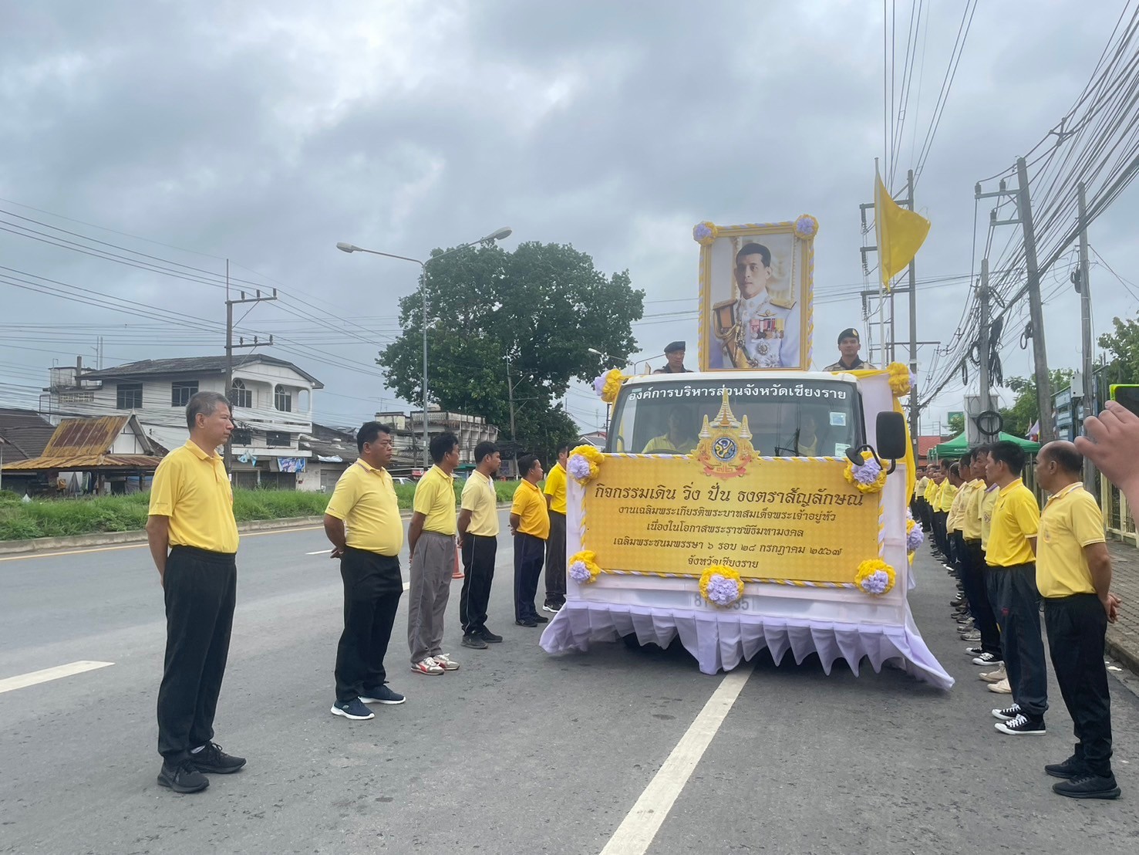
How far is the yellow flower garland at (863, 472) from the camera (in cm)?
660.5
